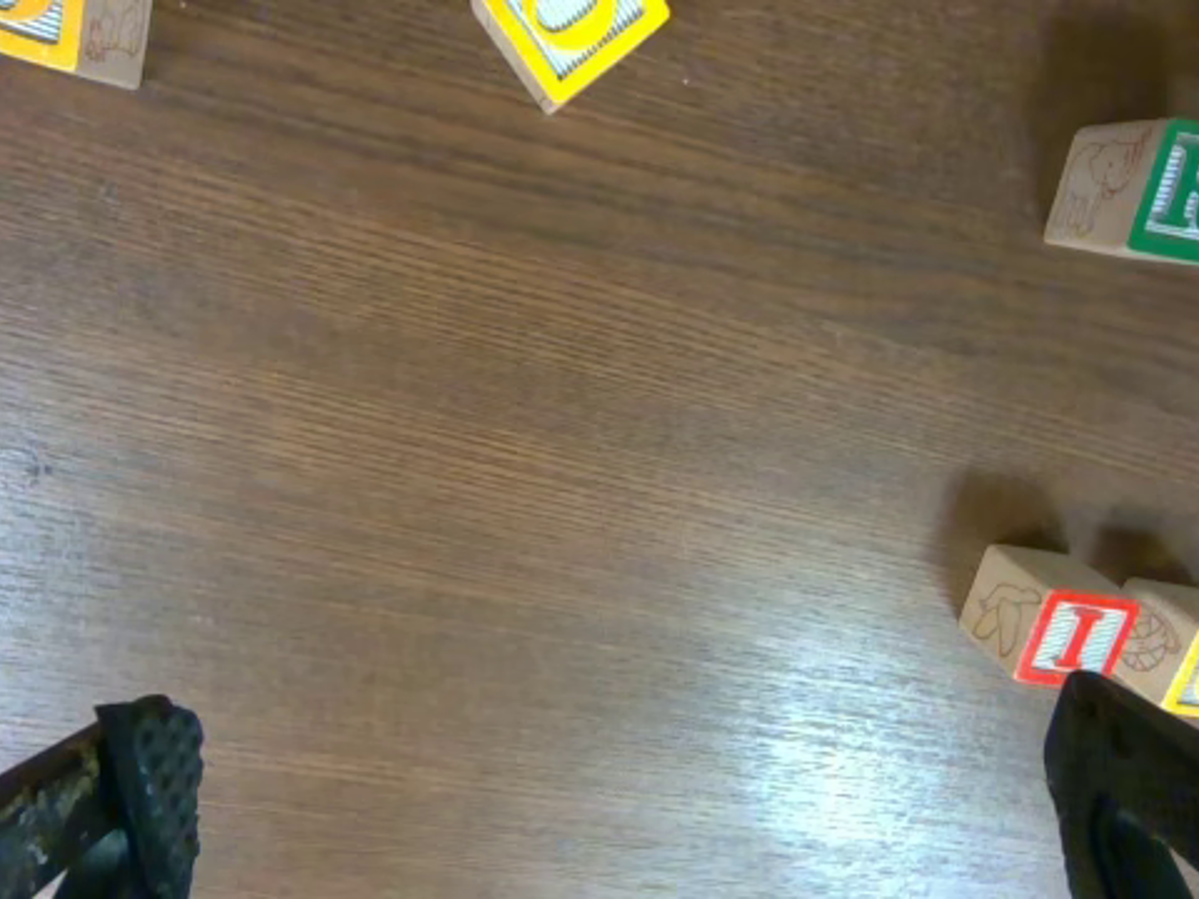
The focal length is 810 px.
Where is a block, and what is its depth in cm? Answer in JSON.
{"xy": [1165, 176], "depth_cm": 18.7}
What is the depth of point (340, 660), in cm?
23.7
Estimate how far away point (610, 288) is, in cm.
21.2
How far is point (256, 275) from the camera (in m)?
0.201
